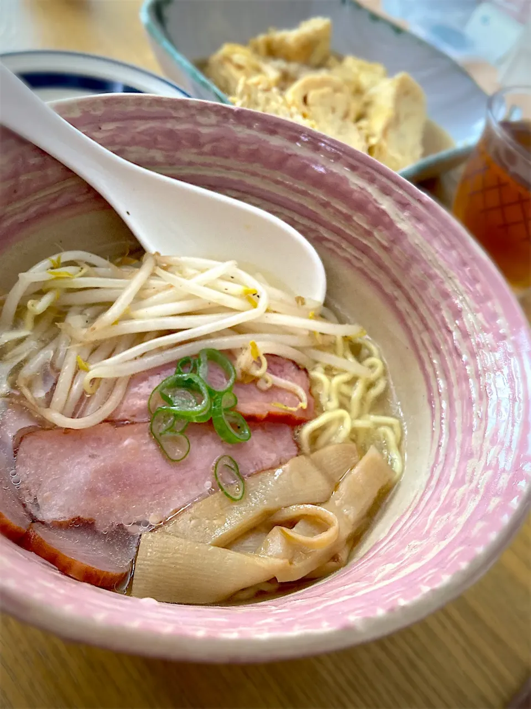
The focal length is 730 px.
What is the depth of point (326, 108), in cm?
31.5
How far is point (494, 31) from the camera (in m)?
0.444
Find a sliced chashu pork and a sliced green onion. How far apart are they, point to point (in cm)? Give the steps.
Sliced chashu pork: at (131, 471), depth: about 20.9 cm
Sliced green onion: at (182, 396), depth: about 22.0 cm
Gap in the image plane: about 2.5 cm
Depth gap = 22.0 - 20.9 = 1.1 cm
Distance = sqrt(gap in the image plane^2 + depth gap^2) = sqrt(2.5^2 + 1.1^2) = 2.7 cm
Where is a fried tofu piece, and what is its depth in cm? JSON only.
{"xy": [395, 120], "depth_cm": 32.1}
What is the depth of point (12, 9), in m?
0.361
